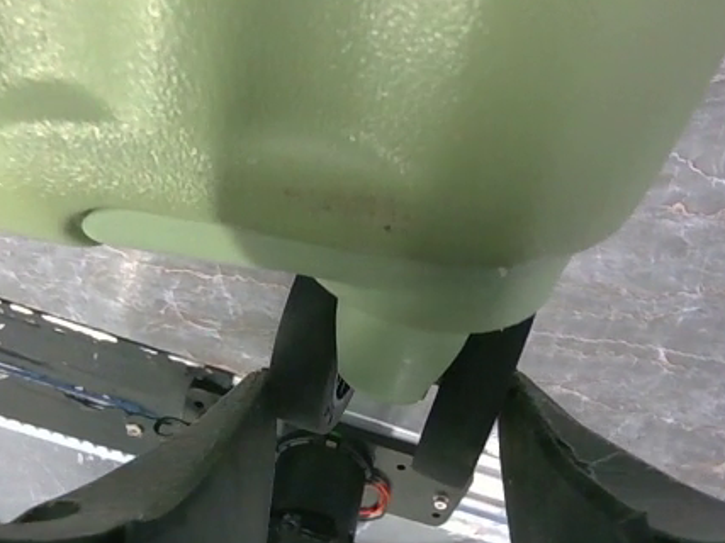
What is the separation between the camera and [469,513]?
1.541 ft

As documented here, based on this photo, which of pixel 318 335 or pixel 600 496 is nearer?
pixel 600 496

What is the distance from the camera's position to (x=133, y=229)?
8.9cm

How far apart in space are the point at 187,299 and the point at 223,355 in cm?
4.6

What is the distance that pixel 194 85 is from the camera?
7.3 centimetres

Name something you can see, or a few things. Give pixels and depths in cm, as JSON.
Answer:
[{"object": "wheel housing", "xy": [398, 375], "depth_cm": 12.5}]

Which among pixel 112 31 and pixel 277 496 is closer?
pixel 112 31

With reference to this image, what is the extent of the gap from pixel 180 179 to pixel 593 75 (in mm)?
47

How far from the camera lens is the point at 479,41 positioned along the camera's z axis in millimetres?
64

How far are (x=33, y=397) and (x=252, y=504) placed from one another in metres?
0.414

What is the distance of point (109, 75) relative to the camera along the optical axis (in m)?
0.074

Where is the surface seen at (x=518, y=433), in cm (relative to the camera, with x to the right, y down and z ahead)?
(2.9, 3.0, 12.2)

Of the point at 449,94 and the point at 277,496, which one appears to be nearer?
the point at 449,94

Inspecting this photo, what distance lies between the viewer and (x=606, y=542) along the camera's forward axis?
71 millimetres

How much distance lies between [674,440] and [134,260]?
0.345m

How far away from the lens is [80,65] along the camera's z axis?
7.4 cm

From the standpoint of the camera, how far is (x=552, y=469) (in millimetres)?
96

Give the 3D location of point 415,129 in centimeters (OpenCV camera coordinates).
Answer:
(0.6, -1.5, 7.1)
